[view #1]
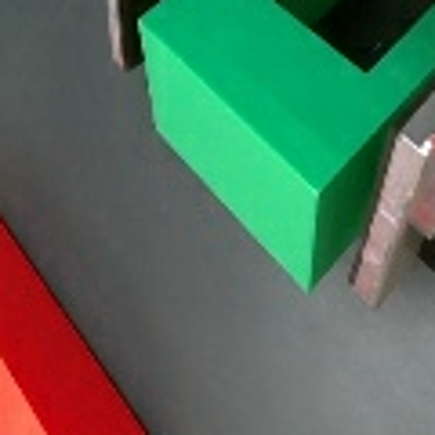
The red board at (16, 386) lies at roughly twenty-two centimetres from the camera.
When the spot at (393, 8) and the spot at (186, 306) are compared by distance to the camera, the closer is the spot at (393, 8).
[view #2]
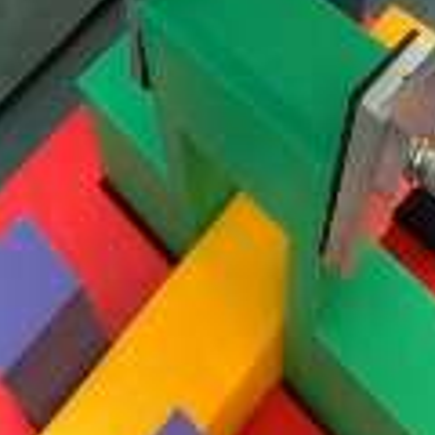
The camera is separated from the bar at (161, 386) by seventeen centimetres.
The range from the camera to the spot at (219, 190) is twenty centimetres.
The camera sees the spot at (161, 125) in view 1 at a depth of seventeen centimetres.
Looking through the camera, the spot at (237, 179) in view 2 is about fifteen centimetres away.
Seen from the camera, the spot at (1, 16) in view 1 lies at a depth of thirty-three centimetres.
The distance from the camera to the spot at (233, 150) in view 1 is fourteen centimetres.
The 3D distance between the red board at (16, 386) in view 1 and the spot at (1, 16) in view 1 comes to eighteen centimetres.
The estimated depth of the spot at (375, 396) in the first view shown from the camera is twenty centimetres.
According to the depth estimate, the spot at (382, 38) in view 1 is twenty centimetres from the camera.
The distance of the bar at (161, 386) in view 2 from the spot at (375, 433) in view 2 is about seven centimetres.
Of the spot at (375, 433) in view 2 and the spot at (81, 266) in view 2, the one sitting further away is the spot at (81, 266) in view 2.
